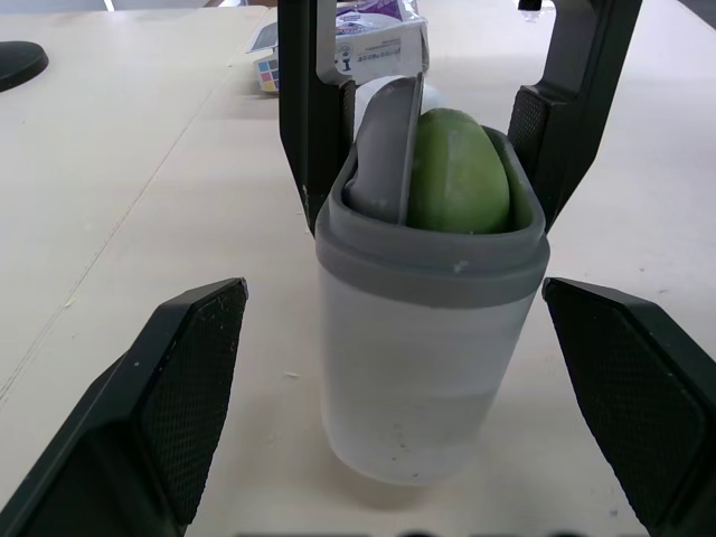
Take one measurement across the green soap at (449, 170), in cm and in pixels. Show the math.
Real size ~ 1.8 cm
Edge pixels: (413, 167), (505, 176)
Size in the image = sqrt((505 - 413)**2 + (176 - 167)**2) = 92 px
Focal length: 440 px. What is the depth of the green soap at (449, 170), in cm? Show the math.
Depth = focal length * real size / size in the image = 440 * 1.8 / 92 = 8.6 cm
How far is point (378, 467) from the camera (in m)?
0.11
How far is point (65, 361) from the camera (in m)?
0.17
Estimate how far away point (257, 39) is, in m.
0.31
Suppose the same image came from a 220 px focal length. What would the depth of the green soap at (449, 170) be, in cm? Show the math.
Depth = focal length * real size / size in the image = 220 * 1.8 / 92 = 4.3 cm
